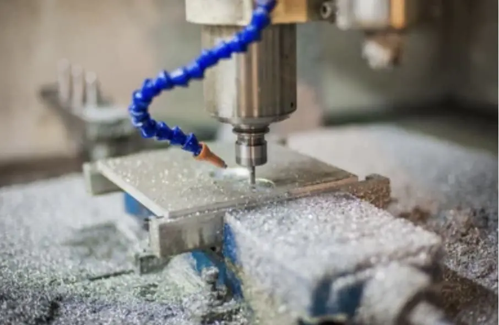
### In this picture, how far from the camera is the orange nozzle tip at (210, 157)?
89.7 cm

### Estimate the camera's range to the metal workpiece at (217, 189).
87.0 cm

